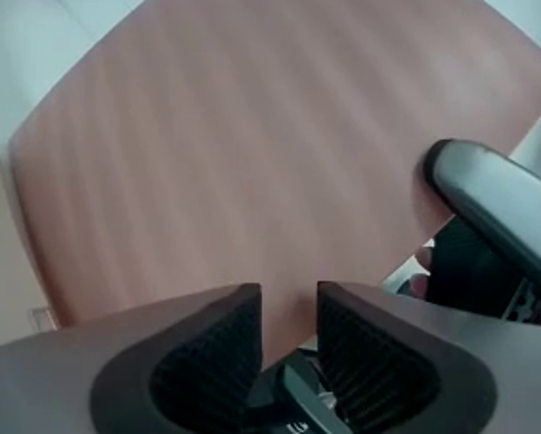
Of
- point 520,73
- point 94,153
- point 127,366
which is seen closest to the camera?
point 127,366

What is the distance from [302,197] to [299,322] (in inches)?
2.15

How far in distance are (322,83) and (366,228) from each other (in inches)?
2.69

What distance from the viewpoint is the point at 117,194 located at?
14.8cm

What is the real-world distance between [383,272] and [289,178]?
5.4 cm

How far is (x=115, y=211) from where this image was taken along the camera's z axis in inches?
5.84

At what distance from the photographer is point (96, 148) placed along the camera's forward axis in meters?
0.15

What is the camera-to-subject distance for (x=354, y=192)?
11.4cm

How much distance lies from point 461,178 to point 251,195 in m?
0.09

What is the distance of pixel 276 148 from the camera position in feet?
0.41

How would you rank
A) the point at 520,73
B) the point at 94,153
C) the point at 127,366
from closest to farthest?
the point at 127,366
the point at 520,73
the point at 94,153

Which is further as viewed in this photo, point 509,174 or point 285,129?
point 285,129

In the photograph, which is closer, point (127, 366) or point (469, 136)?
point (127, 366)

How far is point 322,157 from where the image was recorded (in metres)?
0.12

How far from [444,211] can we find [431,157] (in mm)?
23

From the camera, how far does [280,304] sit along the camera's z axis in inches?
5.22

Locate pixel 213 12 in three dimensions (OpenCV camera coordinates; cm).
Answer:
(-3.7, -11.8, 14.1)

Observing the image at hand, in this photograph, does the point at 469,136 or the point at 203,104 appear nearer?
the point at 469,136

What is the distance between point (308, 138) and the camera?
0.12 meters

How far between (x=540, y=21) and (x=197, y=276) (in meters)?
2.04

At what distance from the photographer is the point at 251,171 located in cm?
13.2

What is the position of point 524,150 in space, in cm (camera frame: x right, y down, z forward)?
(204.9, -42.4, 178.5)

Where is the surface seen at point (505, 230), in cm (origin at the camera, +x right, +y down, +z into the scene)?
(8.0, 0.9, 8.3)
